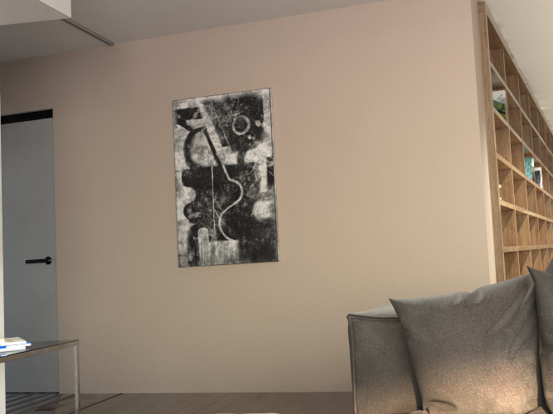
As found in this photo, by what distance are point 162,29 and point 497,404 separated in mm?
4100

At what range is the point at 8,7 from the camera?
3635mm

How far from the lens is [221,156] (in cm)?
511

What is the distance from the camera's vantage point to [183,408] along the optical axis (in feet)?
15.1

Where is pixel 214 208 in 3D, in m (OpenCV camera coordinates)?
(-0.41, 0.01, 5.12)

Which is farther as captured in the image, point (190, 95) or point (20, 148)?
point (20, 148)

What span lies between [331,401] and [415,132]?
1731 mm

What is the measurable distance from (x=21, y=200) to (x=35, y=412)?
172cm

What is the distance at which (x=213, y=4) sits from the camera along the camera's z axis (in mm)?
4748

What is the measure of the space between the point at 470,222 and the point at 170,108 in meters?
2.29

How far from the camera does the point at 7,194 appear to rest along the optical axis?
5.99 meters

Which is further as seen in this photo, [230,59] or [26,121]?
[26,121]

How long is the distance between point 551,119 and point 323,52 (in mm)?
5333

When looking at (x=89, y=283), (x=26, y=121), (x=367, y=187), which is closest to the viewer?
(x=367, y=187)

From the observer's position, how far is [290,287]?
4.87 meters

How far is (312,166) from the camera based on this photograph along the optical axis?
4.84 meters

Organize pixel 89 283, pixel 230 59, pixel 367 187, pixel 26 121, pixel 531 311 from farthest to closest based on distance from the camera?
pixel 26 121 → pixel 89 283 → pixel 230 59 → pixel 367 187 → pixel 531 311

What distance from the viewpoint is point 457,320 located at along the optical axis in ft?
6.18

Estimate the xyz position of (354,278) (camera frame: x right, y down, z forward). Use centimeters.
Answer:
(50, 46, 468)

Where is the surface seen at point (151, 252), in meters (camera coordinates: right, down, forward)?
(-0.86, 0.32, 5.35)

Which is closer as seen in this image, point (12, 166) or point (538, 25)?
point (538, 25)

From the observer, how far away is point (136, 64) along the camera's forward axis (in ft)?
18.0

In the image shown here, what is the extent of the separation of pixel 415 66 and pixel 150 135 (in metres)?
1.98
